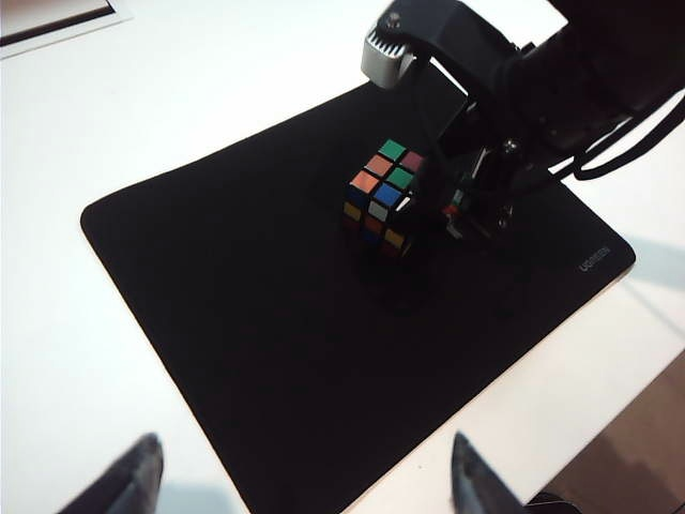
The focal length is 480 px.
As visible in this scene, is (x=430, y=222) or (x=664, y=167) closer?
(x=430, y=222)

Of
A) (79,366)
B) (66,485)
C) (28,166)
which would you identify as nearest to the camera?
(66,485)

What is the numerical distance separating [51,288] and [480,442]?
12.57 inches

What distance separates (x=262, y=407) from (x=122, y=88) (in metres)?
0.318

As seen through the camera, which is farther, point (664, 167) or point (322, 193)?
point (664, 167)

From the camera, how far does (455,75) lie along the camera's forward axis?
0.265 metres

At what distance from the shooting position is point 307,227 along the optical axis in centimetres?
39.4

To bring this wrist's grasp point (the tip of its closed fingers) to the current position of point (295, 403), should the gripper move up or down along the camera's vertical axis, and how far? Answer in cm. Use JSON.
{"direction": "down", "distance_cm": 6.0}

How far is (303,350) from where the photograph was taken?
34.5 cm

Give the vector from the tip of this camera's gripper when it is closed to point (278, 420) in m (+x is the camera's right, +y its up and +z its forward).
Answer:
(-0.039, -0.069, 0.226)

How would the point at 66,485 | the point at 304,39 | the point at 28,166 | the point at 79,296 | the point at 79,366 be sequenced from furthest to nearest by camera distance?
the point at 304,39 > the point at 28,166 > the point at 79,296 > the point at 79,366 > the point at 66,485

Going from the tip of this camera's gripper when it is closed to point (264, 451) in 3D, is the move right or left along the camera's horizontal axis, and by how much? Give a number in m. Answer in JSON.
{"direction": "left", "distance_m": 0.046}

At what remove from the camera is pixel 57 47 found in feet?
1.507

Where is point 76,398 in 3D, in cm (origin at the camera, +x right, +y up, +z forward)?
(-17.8, -9.1, 31.6)

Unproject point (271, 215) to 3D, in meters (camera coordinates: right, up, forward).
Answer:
(-0.066, 0.035, 0.396)

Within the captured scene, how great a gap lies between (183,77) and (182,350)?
0.267 metres

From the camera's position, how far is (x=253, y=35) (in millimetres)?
498

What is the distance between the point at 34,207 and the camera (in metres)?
0.377

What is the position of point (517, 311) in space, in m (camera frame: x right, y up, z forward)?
(0.129, -0.041, 0.379)

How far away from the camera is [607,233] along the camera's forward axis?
0.425m

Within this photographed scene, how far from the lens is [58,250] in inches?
14.29

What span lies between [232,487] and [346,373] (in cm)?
10.1

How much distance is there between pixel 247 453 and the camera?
0.310m

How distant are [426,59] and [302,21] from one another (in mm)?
302

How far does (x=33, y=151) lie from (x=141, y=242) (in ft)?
0.430

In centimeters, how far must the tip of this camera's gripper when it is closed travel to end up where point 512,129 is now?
22.2

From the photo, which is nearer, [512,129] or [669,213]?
[512,129]
